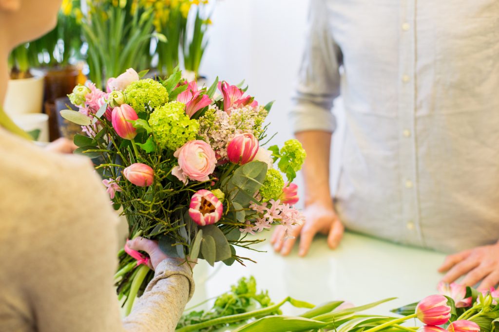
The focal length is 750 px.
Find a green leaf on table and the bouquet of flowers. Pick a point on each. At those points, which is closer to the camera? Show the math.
Green leaf on table: pixel (282, 324), depth: about 111.3 cm
Bouquet of flowers: pixel (184, 168), depth: about 98.5 cm
Comparison: 98.5 < 111.3
Answer: bouquet of flowers
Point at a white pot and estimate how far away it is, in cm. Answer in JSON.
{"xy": [24, 96], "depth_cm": 187.7}
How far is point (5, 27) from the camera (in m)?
0.860
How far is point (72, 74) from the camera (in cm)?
196.1
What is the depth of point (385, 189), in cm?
166.6
